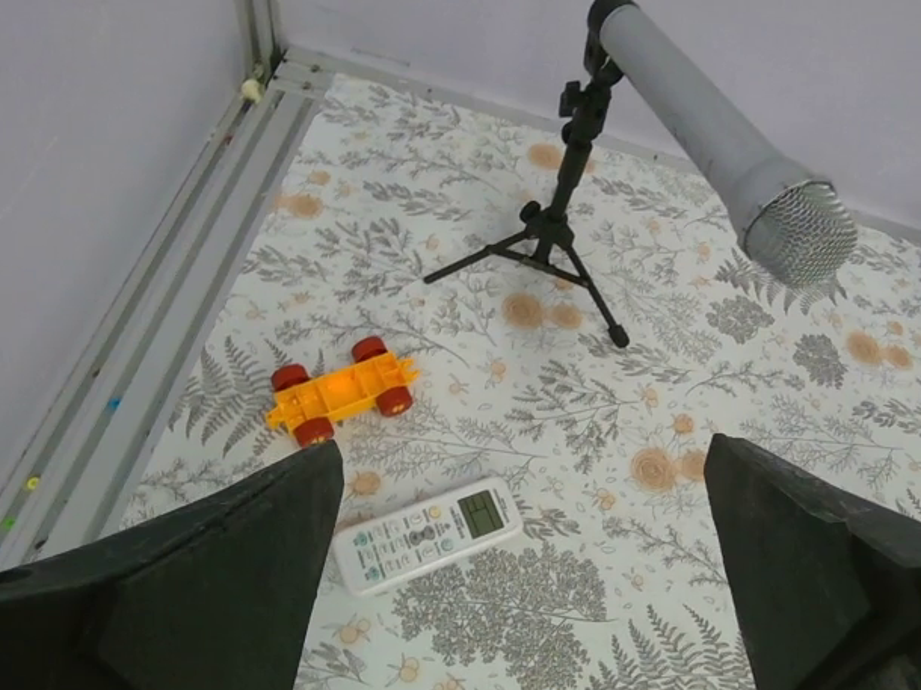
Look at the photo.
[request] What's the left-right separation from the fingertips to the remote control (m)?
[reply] Measured sideways from the fingers, the position of the remote control is 0.073 m left.
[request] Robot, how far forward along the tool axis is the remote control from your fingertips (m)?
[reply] The fingertips would come level with the remote control after a forward move of 0.125 m.
